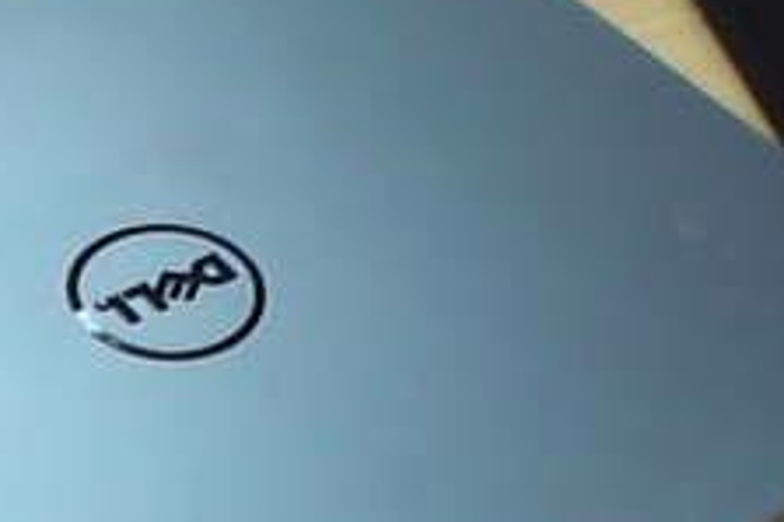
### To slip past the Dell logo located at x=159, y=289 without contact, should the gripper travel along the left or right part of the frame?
right

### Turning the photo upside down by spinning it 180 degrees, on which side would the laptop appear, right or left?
right

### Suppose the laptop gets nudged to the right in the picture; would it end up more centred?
yes

